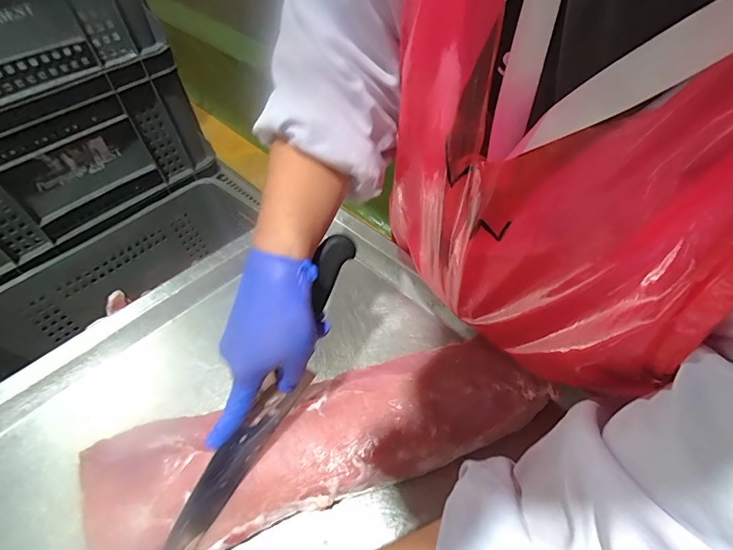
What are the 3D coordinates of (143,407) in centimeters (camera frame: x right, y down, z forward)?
(-25.6, 15.4, 50.9)

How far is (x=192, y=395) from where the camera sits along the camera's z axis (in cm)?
52.0

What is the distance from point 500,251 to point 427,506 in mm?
283

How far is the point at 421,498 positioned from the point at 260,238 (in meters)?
0.31

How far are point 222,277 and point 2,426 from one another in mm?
278

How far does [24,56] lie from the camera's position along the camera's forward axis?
0.68 meters

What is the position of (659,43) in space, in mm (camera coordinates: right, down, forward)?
(109, -86, 141)

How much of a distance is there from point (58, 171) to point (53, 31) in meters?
0.23

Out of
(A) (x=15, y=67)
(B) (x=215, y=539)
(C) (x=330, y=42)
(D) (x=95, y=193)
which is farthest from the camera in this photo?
(D) (x=95, y=193)

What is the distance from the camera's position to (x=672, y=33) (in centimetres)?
13.6

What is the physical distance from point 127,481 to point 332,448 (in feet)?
0.64

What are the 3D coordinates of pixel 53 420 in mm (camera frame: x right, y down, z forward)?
(-346, 162, 499)

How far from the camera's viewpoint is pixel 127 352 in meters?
0.55

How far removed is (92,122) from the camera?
77.3cm

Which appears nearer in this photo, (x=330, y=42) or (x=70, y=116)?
(x=330, y=42)

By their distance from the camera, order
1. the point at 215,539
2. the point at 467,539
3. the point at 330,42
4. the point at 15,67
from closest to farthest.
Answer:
1. the point at 467,539
2. the point at 330,42
3. the point at 215,539
4. the point at 15,67

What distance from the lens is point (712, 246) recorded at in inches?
6.10

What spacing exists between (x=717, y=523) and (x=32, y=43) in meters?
0.96

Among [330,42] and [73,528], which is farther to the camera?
[73,528]

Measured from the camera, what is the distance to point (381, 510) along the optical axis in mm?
418

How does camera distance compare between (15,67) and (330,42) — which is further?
(15,67)

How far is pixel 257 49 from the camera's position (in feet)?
7.74

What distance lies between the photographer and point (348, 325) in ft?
1.86
